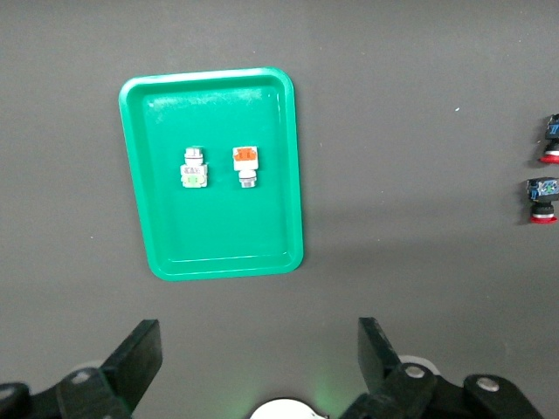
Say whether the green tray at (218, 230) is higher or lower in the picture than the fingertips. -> higher
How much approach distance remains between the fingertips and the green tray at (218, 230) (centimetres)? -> 43
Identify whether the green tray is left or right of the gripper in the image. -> left
